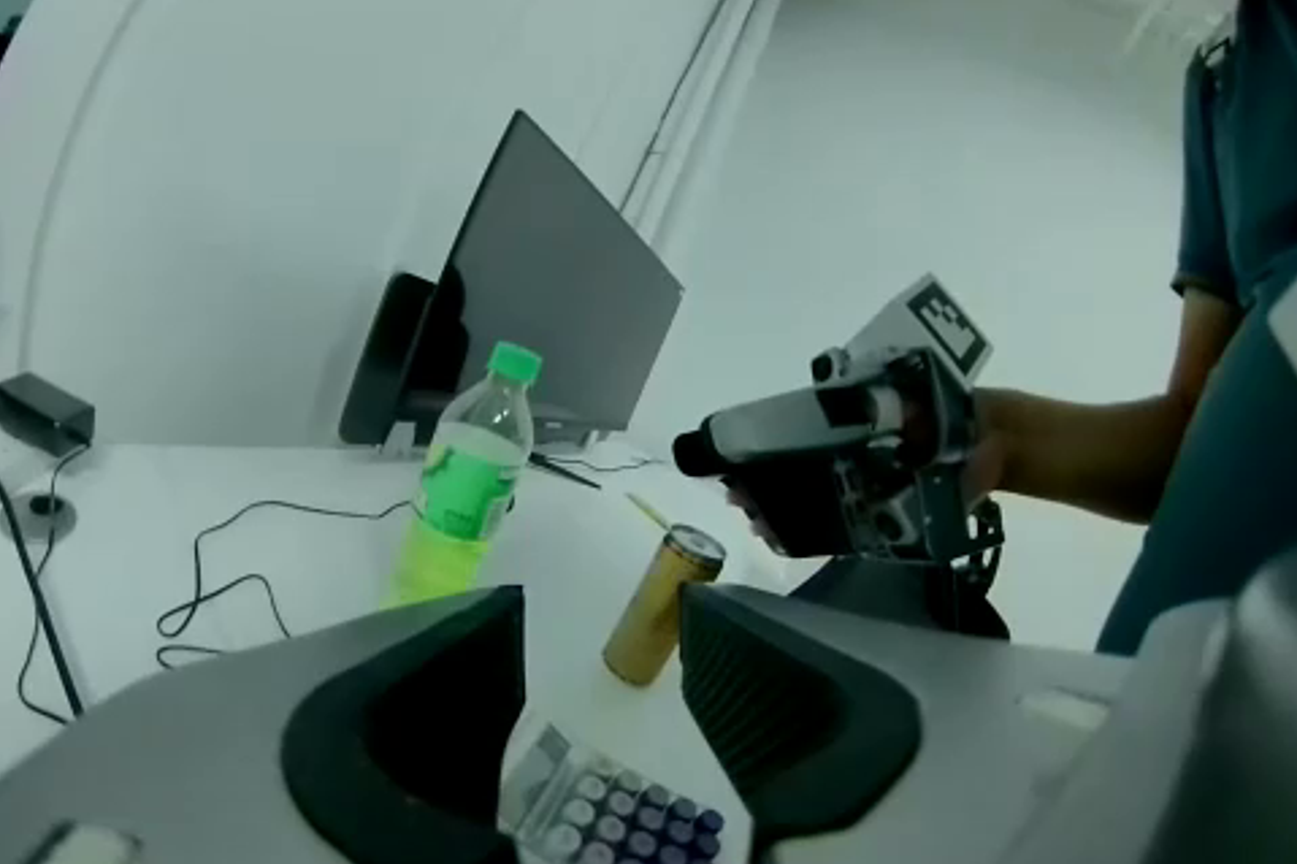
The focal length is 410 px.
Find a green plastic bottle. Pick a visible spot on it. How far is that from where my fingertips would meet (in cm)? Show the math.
Where the fingertips would meet: at (642, 584), depth ≈ 11.0 cm
Green plastic bottle: at (483, 442), depth ≈ 23.1 cm
Forward = object depth − fingertip depth = 23.1 − 11.0 = 12.1 cm
Right of the fingertips ≈ -8.4 cm
Down from the fingertips ≈ -2.6 cm
Total distance = √(forward² + right² + down²) = √(12.1² + (-8.4)² + (-2.6)²) = 15.0 cm
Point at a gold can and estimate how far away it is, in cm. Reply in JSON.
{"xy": [645, 640], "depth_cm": 31.5}
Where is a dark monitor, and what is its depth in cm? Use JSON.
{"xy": [548, 269], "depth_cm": 52.2}
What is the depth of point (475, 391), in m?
0.241
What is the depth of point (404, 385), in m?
0.409
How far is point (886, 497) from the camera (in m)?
0.188
